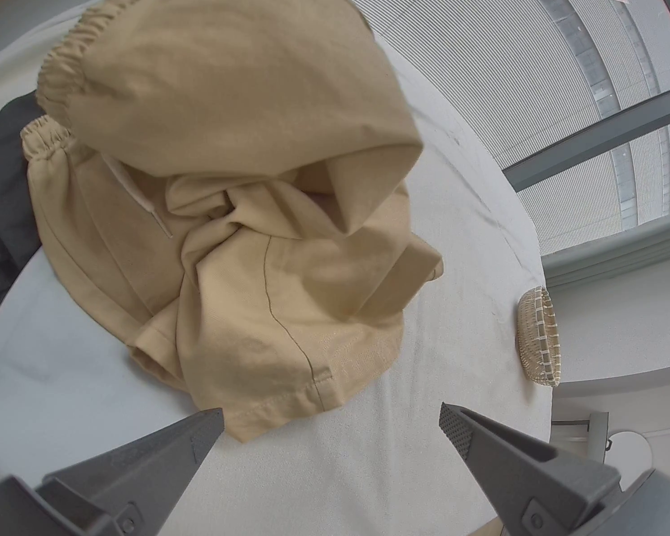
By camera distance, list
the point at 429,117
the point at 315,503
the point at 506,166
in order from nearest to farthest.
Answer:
the point at 315,503 < the point at 429,117 < the point at 506,166

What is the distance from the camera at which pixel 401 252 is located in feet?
0.546

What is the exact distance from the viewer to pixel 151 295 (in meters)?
0.110

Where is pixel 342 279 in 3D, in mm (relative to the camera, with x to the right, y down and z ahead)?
(5, 8, 164)

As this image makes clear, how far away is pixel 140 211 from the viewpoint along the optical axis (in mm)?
103

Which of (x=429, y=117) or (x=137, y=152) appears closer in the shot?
(x=137, y=152)

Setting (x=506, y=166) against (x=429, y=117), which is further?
(x=506, y=166)

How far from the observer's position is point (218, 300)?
4.08 inches

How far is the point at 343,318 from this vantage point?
17.8cm

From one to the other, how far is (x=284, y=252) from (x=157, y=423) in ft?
0.422

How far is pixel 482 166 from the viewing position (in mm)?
729

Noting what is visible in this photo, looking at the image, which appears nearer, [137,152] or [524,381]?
[137,152]

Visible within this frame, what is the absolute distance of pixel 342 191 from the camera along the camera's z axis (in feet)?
0.348

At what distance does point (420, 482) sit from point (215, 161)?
0.360 m

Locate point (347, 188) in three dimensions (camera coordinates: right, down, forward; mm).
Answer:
(6, -36, 105)

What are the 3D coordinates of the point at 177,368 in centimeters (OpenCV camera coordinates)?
(-8.7, 5.4, 10.5)

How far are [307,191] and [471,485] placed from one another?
49.2cm

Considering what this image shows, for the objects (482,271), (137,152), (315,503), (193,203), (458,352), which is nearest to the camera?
(137,152)

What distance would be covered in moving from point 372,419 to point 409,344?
9.8 cm

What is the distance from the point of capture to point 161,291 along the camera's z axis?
11.4 cm

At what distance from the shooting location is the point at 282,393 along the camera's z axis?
12.1cm

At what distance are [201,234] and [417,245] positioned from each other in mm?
146

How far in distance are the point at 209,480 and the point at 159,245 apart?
0.162 meters
